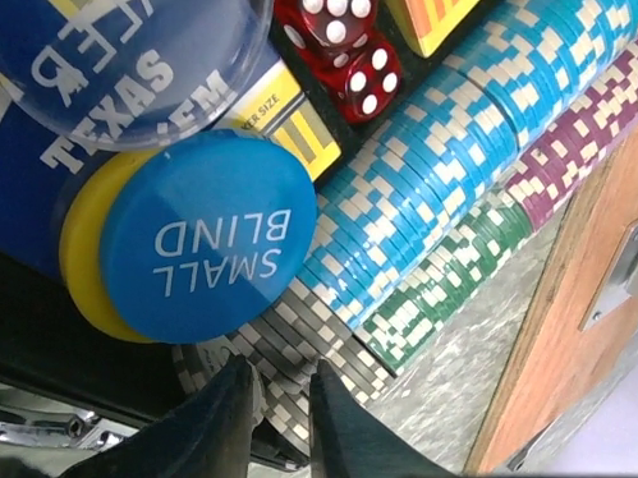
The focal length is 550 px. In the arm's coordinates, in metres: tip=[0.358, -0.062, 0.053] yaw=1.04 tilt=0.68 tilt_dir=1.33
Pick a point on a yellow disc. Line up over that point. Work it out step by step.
Yellow disc: at (79, 238)
Where the gripper would land: (280, 367)
Error right in the image ≈ -0.038 m
Error up in the image ≈ 0.052 m
Image right, in the arm's axes = (cos(yaw), sin(yaw)) = (cos(1.04), sin(1.04)) = (0.506, 0.862)
Image up, in the arm's axes = (-sin(yaw), cos(yaw)) = (-0.862, 0.506)
Move = error right × image right + error up × image up = -0.038 × (0.506, 0.862) + 0.052 × (-0.862, 0.506) = (-0.064, -0.006) m
Target = tip + move = (0.358, -0.062) + (-0.064, -0.006) = (0.294, -0.068) m
Length of the move = √((-0.064)² + (-0.006)²) = 0.064 m
Lined up before the move (within 0.02 m)? 0.064 ≥ 0.02, so no
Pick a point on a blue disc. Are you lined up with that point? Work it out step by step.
Blue disc: at (211, 215)
Where the gripper would land: (280, 367)
Error right in the image ≈ -0.014 m
Error up in the image ≈ 0.052 m
Image right, in the arm's axes = (cos(yaw), sin(yaw)) = (cos(1.04), sin(1.04)) = (0.506, 0.862)
Image up, in the arm's axes = (-sin(yaw), cos(yaw)) = (-0.862, 0.506)
Move = error right × image right + error up × image up = -0.014 × (0.506, 0.862) + 0.052 × (-0.862, 0.506) = (-0.052, 0.014) m
Target = tip + move = (0.358, -0.062) + (-0.052, 0.014) = (0.306, -0.048) m
Length of the move = √((-0.052)² + 0.014²) = 0.054 m
Lined up (within 0.02 m)? 0.054 ≥ 0.02, so no
